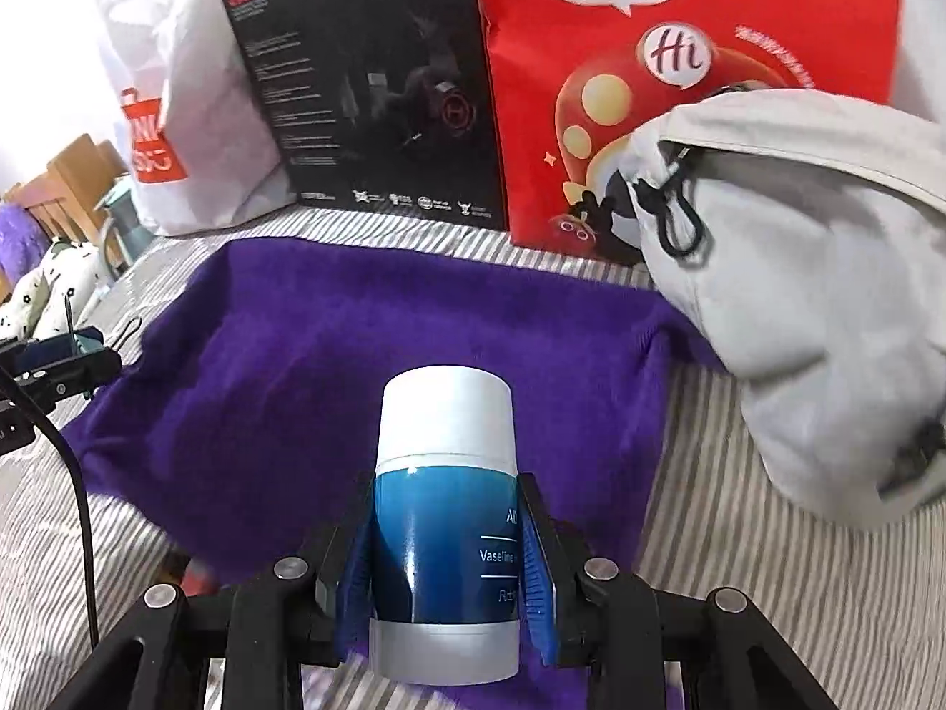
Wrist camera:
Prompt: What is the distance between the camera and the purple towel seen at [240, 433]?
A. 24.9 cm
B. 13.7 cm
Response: A

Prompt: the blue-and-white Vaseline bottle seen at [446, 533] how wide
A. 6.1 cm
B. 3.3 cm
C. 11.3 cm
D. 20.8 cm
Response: B

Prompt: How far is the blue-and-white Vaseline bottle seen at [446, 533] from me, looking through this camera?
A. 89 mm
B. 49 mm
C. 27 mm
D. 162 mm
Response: A

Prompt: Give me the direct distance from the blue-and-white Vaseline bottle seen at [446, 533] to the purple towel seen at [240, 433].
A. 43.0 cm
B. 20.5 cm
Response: B

